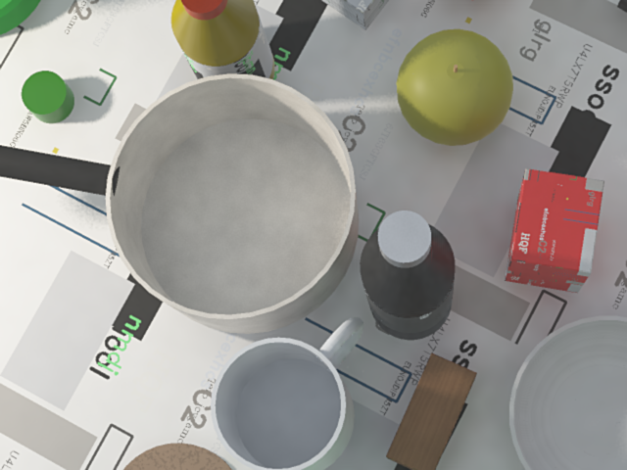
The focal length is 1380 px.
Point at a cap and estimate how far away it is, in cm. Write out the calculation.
Pixel: (47, 97)
Endpoints: (28, 77), (67, 115)
Size in the image = sqrt((67 - 28)**2 + (115 - 77)**2) = 54 px
Actual size ~ 4.0 cm
Distance from the camera = focal length * actual size / size in the image = 1380 * 4.0 / 54 = 102.2 cm
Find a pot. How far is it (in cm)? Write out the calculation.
Pixel: (223, 201)
Endpoints: (153, 103), (230, 332)
Size in the image = sqrt((230 - 153)**2 + (332 - 103)**2) = 242 px
Actual size ~ 17.0 cm
Distance from the camera = focal length * actual size / size in the image = 1380 * 17.0 / 242 = 96.9 cm
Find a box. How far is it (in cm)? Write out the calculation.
Pixel: (554, 230)
Endpoints: (513, 224), (595, 237)
Size in the image = sqrt((595 - 513)**2 + (237 - 224)**2) = 83 px
Actual size ~ 5.5 cm
Distance from the camera = focal length * actual size / size in the image = 1380 * 5.5 / 83 = 91.4 cm
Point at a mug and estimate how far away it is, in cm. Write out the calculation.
Pixel: (286, 402)
Endpoints: (212, 393), (350, 393)
Size in the image = 350 - 212 = 138 px
Actual size ~ 9.1 cm
Distance from the camera = focal length * actual size / size in the image = 1380 * 9.1 / 138 = 91.0 cm
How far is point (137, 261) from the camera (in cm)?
97.6
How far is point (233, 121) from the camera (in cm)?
103.8
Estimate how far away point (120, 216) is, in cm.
96.3
